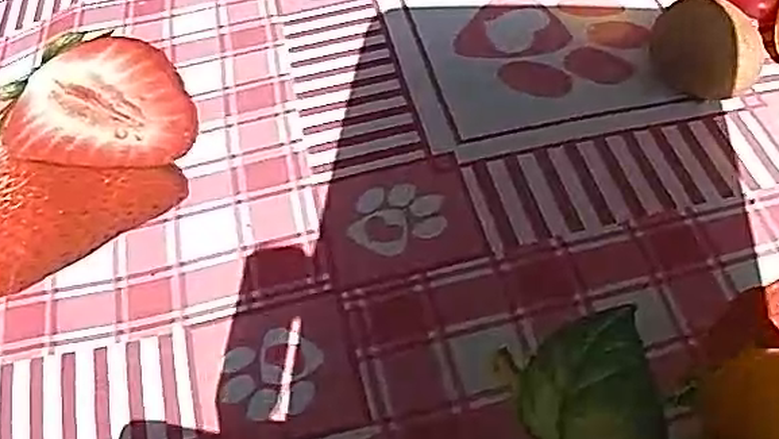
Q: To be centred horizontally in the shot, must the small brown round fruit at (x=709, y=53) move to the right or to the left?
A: Left
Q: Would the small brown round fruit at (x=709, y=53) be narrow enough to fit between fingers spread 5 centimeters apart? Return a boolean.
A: True
